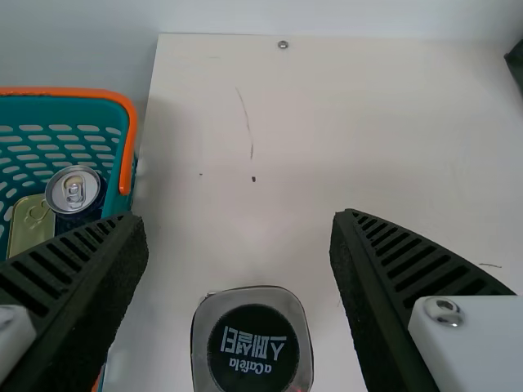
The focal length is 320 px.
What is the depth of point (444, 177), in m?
0.361
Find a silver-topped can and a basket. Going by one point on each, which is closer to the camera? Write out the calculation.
Silver-topped can: pixel (75, 191), depth ≈ 32.3 cm
Basket: pixel (55, 128), depth ≈ 37.6 cm
Compare the depths: 32.3 < 37.6
Answer: silver-topped can
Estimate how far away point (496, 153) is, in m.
0.376
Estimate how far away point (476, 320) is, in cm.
6.3
